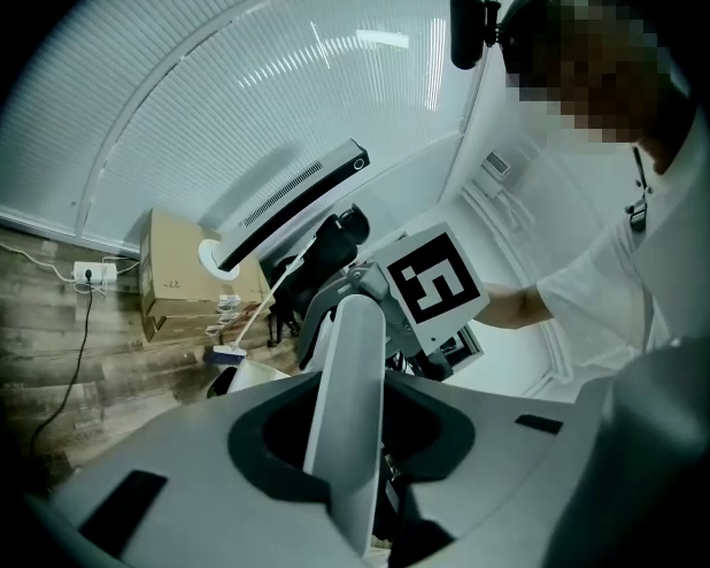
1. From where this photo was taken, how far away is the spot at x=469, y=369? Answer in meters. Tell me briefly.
Somewhere near 2.16 m.
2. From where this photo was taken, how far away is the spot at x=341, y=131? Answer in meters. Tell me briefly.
Somewhere near 0.74 m.
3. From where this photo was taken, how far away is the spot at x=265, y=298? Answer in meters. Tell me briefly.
Somewhere near 0.91 m.
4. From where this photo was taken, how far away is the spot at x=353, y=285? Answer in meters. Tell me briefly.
Somewhere near 0.17 m.
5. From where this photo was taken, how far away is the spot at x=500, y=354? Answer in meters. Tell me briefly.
Somewhere near 2.08 m.
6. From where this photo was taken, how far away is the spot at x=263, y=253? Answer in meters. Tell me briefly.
Somewhere near 1.30 m.
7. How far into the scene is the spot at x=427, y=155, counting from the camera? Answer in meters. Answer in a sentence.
That's 1.25 m.
